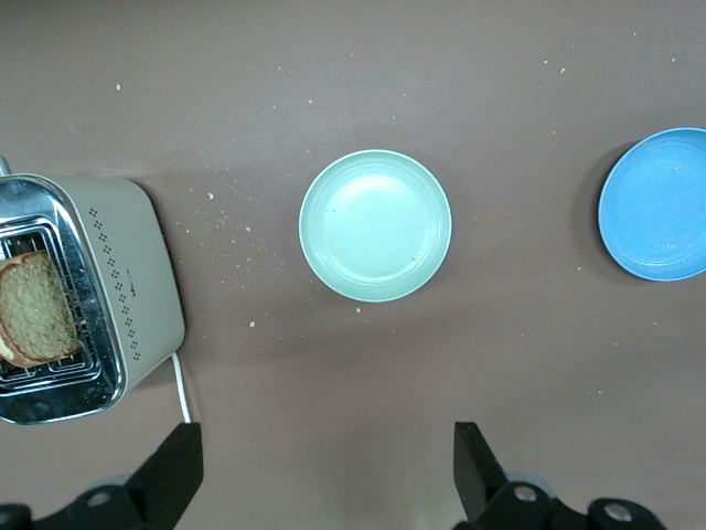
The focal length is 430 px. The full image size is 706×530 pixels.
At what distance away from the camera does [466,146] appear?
55.6 centimetres

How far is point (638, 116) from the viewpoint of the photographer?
54.8cm

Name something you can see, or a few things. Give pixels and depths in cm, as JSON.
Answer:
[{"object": "blue plate", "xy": [660, 203], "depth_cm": 56.3}]

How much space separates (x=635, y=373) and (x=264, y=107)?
2.094ft

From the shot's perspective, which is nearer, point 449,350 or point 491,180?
point 491,180

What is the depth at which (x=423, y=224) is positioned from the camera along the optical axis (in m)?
0.568

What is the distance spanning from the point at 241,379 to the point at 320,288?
178 mm

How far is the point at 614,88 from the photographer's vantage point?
54.3cm

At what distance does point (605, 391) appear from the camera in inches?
24.40

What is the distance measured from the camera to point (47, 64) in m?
0.537

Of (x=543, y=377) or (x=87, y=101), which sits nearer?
(x=87, y=101)

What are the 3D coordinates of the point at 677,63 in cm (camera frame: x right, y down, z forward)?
(40.7, -26.1, 53.7)

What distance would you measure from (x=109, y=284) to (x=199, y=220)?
0.559 feet

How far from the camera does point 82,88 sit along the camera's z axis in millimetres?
543

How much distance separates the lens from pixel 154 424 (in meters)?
0.631

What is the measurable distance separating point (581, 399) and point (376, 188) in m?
0.429

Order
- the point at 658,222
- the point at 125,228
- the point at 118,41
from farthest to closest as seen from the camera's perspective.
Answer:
the point at 658,222, the point at 118,41, the point at 125,228

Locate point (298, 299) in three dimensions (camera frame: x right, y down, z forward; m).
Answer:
(-0.081, 0.042, 0.595)
